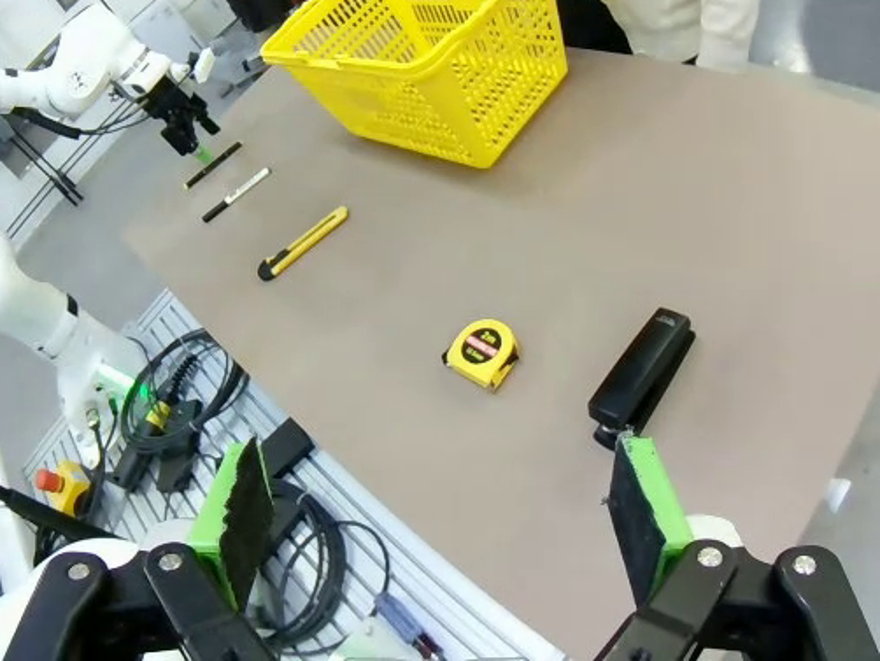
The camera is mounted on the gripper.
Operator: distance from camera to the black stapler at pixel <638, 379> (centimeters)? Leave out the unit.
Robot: 45.7
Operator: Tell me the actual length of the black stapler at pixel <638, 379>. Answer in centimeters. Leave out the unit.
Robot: 12.0
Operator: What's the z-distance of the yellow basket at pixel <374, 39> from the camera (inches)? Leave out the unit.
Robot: 36.0
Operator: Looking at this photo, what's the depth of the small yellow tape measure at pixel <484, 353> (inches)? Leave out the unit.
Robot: 22.3
